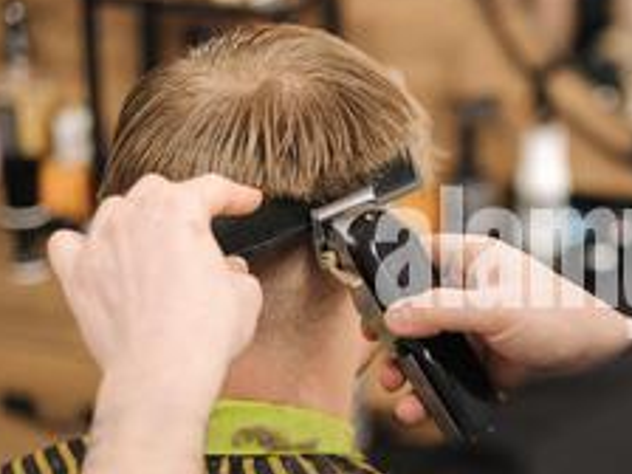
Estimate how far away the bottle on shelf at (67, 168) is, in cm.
343.2
